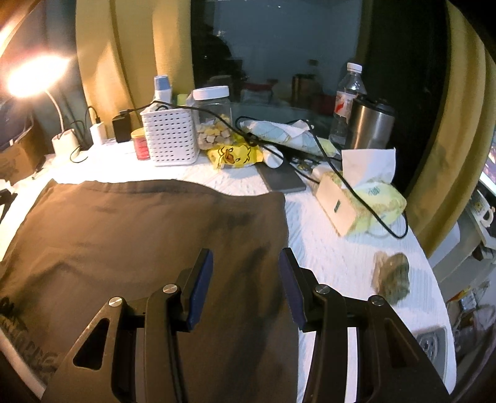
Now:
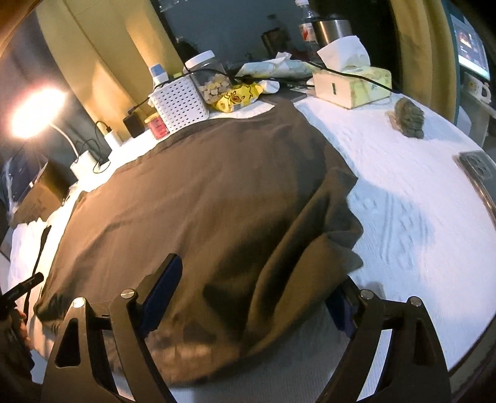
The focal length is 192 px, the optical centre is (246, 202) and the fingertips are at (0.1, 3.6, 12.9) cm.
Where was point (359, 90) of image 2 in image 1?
[362, 224]
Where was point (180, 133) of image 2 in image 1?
[152, 184]
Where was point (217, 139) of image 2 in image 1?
[185, 222]
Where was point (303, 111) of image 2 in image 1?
[291, 219]
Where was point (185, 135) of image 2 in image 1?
[157, 189]
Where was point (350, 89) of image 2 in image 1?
[352, 221]
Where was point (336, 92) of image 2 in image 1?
[337, 211]
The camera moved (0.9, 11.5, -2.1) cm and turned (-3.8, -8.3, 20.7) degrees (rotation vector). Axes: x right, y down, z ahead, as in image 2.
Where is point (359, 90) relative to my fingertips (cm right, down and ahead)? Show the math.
Match in image 1: (362, 224)
Lens distortion: too large to triangulate
Depth by eye ≈ 20.4 cm
Right of the camera ≈ 16.1 cm
Down from the camera ≈ -15.9 cm
Offset = (right, down, depth) − fingertips = (16.1, -15.9, 20.4) − (0.1, 3.6, 12.9) = (16.0, -19.5, 7.5) cm
Between the fingers? no
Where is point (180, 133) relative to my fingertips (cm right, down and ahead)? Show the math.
Match in image 1: (152, 184)
Lens distortion: too large to triangulate
Depth by eye ≈ 31.0 cm
Right of the camera ≈ -11.7 cm
Down from the camera ≈ -12.1 cm
Offset = (right, down, depth) − fingertips = (-11.7, -12.1, 31.0) − (0.1, 3.6, 12.9) = (-11.8, -15.7, 18.1) cm
Between the fingers? no
